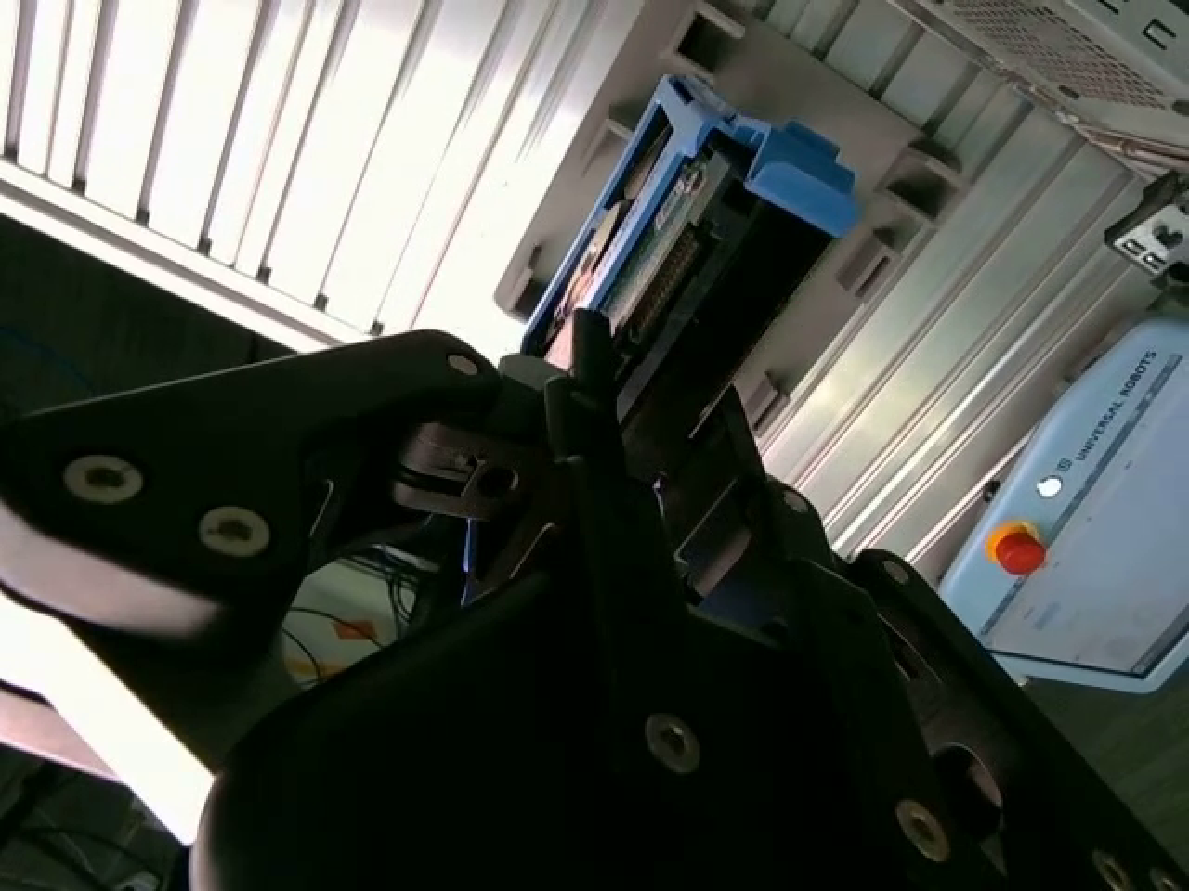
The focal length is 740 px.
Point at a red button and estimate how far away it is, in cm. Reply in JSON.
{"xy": [1022, 555], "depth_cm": 49.9}
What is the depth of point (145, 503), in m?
0.069
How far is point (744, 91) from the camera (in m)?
0.408
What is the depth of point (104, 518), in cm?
6.6
